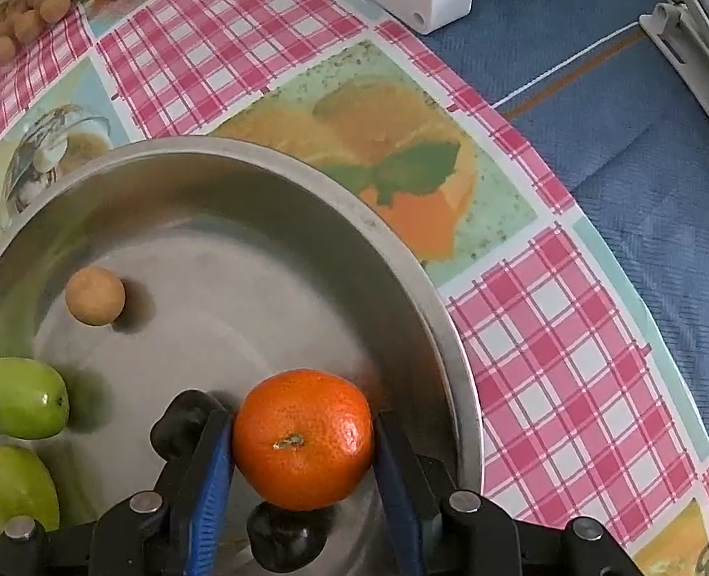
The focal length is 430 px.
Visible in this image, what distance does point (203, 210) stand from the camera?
15.3 cm

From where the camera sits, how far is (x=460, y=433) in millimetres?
106

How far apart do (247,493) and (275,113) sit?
0.155 metres

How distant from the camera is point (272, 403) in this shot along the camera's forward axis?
0.102 m

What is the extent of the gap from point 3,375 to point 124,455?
64 millimetres

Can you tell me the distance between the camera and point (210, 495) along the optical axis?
0.078m

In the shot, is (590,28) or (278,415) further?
(590,28)

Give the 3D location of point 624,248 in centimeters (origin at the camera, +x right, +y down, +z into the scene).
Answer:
(10.7, -1.7, 14.2)

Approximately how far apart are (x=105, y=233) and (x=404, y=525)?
0.160 meters

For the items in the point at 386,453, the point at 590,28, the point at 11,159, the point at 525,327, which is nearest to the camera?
the point at 386,453

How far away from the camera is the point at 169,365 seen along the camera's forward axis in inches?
6.02

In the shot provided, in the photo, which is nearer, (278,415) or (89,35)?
(278,415)

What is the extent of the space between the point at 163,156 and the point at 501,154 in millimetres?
128

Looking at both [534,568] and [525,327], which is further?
[525,327]

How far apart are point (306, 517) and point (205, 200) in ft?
0.387

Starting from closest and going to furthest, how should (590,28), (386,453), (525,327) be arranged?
(386,453), (525,327), (590,28)

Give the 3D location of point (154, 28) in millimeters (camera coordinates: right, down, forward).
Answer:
(-110, -155, 195)

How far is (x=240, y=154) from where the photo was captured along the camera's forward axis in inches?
5.19

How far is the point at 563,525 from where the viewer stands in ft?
0.403

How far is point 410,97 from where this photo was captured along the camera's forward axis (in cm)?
16.5

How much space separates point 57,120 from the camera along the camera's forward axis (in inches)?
7.48

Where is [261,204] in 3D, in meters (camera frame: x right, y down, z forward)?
(-0.031, -0.029, 0.141)

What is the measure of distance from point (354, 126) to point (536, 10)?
0.124m
